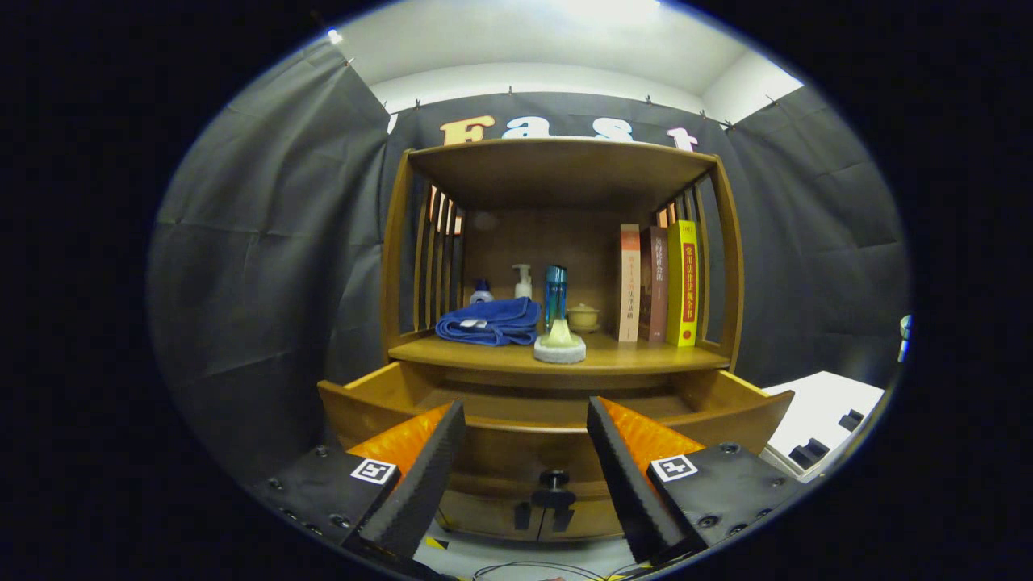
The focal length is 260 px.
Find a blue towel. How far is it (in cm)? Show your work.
Pixel: (496, 321)
Opposite edges: (437, 323), (537, 320)
Size in the image = sqrt((537 - 437)^2 + (323 - 320)^2) = 100 px
Real size ≈ 19.0 cm
Depth = focal length * real size / size in the image = 260 * 19.0 / 100 = 49.4 cm
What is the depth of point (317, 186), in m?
0.68
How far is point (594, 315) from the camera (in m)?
0.61
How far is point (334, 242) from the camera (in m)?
0.84
